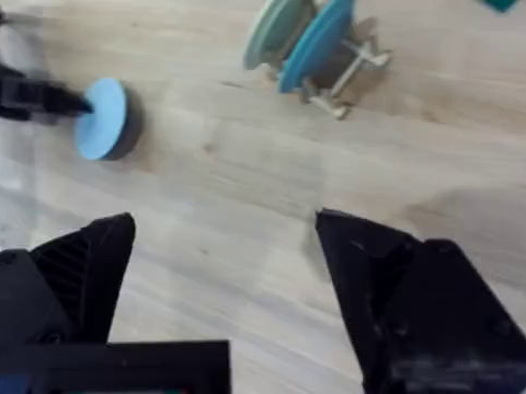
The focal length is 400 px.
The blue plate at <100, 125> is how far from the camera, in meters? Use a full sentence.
Measured from the camera, the blue plate at <100, 125> is 0.545 m away.
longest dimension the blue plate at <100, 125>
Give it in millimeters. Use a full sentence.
The overall length of the blue plate at <100, 125> works out to 112 mm.
